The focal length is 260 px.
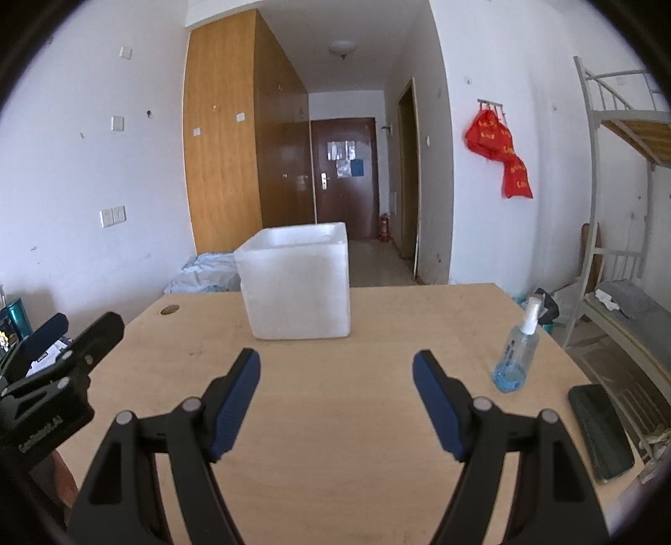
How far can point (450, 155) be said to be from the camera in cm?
136.2

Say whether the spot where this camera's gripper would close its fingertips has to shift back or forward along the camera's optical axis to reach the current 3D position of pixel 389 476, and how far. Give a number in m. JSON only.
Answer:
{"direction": "forward", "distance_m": 0.062}

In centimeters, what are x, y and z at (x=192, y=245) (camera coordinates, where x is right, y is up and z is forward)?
(-107.9, 29.8, 169.7)

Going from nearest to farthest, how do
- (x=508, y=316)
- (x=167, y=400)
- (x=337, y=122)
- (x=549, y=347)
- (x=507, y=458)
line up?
(x=507, y=458)
(x=167, y=400)
(x=549, y=347)
(x=508, y=316)
(x=337, y=122)

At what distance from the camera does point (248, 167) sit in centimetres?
150.8

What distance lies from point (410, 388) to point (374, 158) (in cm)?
397.1

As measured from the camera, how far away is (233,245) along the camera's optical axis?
173.4 centimetres

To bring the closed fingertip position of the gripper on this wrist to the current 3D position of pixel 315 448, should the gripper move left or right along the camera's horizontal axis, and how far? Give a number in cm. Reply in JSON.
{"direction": "left", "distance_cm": 2.3}

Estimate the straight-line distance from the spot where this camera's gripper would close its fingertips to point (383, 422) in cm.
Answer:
18.2

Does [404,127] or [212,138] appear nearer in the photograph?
[212,138]

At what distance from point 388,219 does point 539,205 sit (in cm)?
264.2

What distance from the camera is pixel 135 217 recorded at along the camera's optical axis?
1089 millimetres

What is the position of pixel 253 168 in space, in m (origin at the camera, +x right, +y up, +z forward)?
(-0.546, 0.772, 1.512)

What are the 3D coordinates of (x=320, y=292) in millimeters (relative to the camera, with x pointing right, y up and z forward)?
(-23, -11, 384)

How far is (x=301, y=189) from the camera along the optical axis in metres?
2.964

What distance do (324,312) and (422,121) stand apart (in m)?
2.095

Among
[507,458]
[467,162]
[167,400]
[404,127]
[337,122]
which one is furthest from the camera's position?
[337,122]

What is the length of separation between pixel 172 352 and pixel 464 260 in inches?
65.96

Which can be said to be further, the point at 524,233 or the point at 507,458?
the point at 524,233

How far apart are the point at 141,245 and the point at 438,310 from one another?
1.516 m

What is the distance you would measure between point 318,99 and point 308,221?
2.054 meters

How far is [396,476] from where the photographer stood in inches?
7.50

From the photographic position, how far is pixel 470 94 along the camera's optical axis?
1123 mm

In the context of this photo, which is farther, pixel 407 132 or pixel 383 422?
pixel 407 132

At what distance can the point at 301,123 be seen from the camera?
2.843 meters

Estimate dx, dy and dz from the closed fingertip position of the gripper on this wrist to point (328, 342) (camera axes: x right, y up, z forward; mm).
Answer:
(-14, -57, 282)

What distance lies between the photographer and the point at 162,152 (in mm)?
1218
